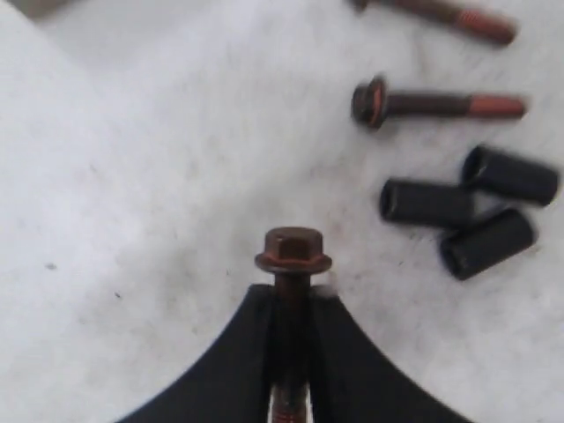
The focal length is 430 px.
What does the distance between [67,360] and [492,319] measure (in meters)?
0.178

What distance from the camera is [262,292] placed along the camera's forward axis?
0.108 metres

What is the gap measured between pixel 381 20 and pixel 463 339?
141 millimetres

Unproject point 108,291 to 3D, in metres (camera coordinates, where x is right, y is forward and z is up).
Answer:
(-0.071, 0.179, -0.040)

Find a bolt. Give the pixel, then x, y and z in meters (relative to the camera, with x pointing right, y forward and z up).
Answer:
(293, 258), at (0.002, 0.105, -0.016)

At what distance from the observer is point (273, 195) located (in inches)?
7.25

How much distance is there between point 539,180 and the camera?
0.580ft

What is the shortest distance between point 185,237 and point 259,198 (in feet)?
0.114

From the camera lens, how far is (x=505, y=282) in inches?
7.48

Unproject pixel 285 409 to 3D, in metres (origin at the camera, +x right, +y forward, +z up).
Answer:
(0.001, 0.111, -0.055)

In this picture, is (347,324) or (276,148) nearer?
(347,324)

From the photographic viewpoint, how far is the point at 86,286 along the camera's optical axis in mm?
178

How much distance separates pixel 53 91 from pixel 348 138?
0.123 metres

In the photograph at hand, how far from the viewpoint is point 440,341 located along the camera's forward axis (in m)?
0.187

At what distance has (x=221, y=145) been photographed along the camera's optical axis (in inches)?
7.21

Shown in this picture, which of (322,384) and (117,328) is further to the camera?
(117,328)

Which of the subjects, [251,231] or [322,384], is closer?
[322,384]

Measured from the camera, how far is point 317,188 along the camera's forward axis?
0.608 ft
